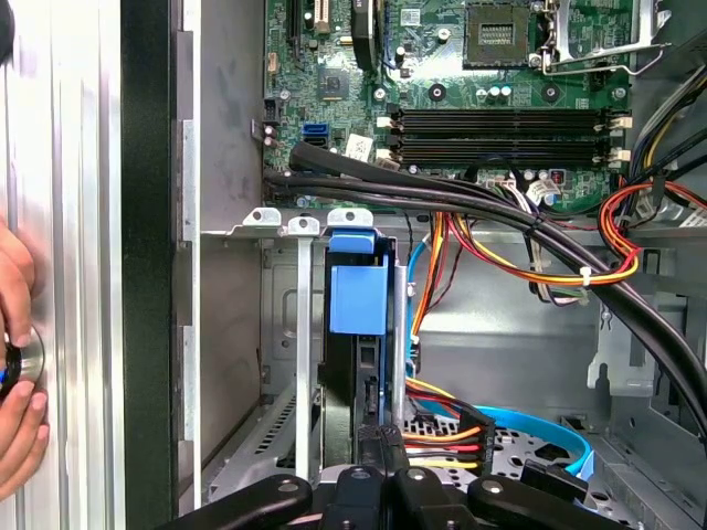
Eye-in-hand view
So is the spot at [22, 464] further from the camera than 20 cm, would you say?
yep

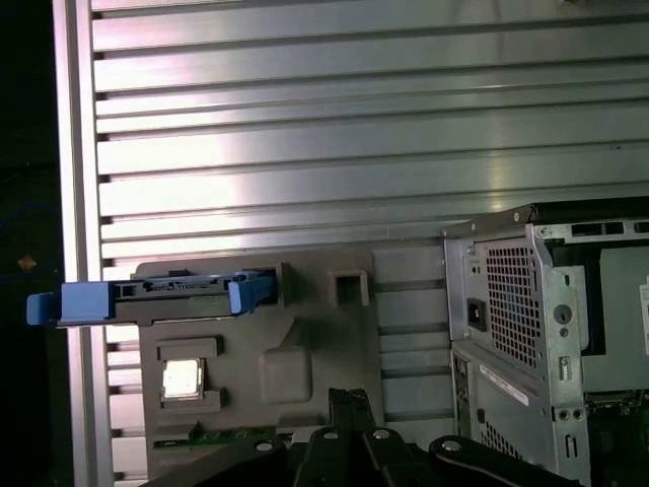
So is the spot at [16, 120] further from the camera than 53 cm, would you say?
yep

